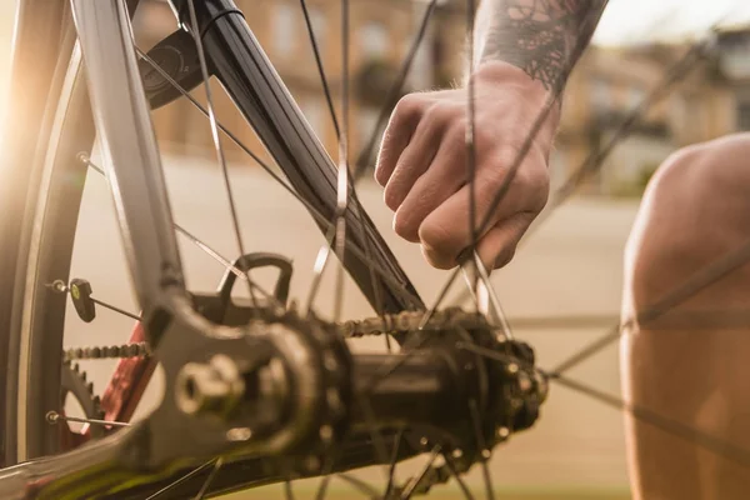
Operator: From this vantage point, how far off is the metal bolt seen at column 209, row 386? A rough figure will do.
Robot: 42cm
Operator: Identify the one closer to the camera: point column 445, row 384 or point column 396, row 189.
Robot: point column 445, row 384
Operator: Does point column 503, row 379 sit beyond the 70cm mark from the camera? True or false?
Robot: false
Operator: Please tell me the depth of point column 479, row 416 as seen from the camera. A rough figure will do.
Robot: 45cm
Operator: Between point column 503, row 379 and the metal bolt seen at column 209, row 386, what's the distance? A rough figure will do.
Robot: 10cm
